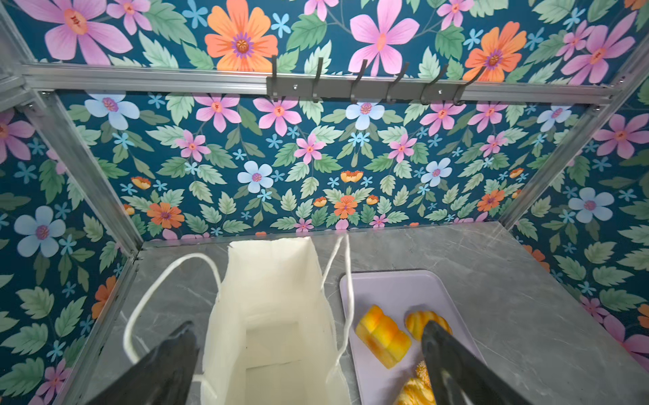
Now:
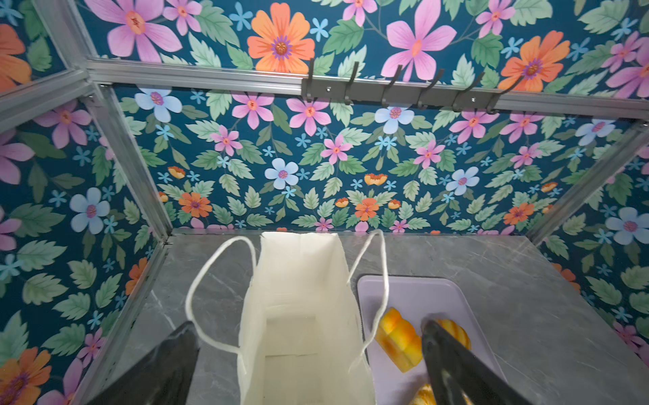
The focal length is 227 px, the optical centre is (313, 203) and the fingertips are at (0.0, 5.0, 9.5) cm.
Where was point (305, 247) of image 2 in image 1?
[278, 253]
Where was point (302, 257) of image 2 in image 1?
[275, 264]
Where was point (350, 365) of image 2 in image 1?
[327, 375]
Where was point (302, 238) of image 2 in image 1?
[273, 245]
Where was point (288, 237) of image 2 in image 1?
[259, 244]
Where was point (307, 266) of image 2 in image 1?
[282, 273]
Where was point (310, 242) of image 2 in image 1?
[282, 248]
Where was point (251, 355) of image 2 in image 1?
[224, 374]
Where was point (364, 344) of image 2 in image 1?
[339, 352]
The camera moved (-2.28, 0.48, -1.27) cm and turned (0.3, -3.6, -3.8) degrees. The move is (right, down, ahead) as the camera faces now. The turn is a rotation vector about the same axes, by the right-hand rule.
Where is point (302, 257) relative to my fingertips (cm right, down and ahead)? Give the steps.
Match in image 1: (275, 264)
Lens distortion: small
Corrected for the turn = (275, 264) rotated by (-0.3, 3.6, 3.8) degrees = (286, 263)
Parallax in x = 286 - 302 = -16 px
Pixels from centre = 286 - 313 = -27 px
Depth = (focal length * move right - pixels from centre * move ahead) / parallax = (227 * (-2.28) - (-27) * (-1.27)) / (-16) = (-517.56 - 34.29) / (-16) = -551.85 / (-16) = 34.5 cm
Right of the camera ≈ -1.7 cm
Down from the camera ≈ 7.6 cm
Offset = (right, down, depth) - fingertips = (-1.7, 7.6, 34.5) - (0.0, 5.0, 9.5) = (-1.7, 2.6, 25.0) cm
If I closed now, would that point be between the fingertips? no
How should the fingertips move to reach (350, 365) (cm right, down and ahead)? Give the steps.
Match in image 1: (327, 375)
Lens distortion: small
Corrected for the turn = (327, 375) rotated by (-0.3, 3.6, 3.8) degrees = (330, 379)
Parallax in x = 330 - 350 = -20 px
Pixels from centre = 330 - 313 = 17 px
Depth = (focal length * move right - pixels from centre * move ahead) / parallax = (227 * (-2.28) - 17 * (-1.27)) / (-20) = (-517.56 - (-21.59)) / (-20) = -495.97 / (-20) = 24.8 cm
Right of the camera ≈ 4.1 cm
Down from the camera ≈ 16.5 cm
Offset = (right, down, depth) - fingertips = (4.1, 16.5, 24.8) - (0.0, 5.0, 9.5) = (4.1, 11.5, 15.3) cm
If I closed now, would that point be between the fingertips? no
